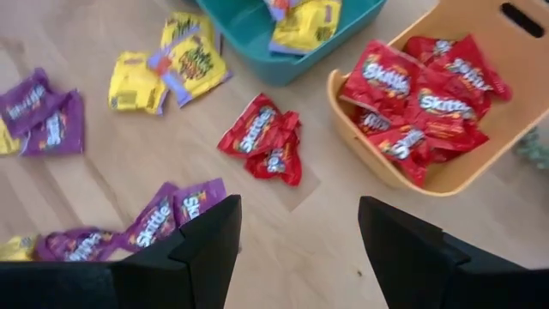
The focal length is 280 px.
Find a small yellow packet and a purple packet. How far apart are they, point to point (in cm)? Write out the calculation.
Small yellow packet: pixel (18, 249), depth ≈ 28.9 cm
Purple packet: pixel (195, 198), depth ≈ 30.5 cm
Offset across the image ≈ 18.9 cm
Depth offset = 30.5 − 28.9 = 1.6 cm
Straight-line distance = √(offset across the image² + depth offset²) = √(18.9² + 1.6²) = 19.0 cm
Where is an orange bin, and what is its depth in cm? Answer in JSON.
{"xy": [515, 51], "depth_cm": 27.8}
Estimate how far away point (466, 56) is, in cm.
30.1
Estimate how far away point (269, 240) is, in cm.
29.5
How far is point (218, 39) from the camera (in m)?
0.347
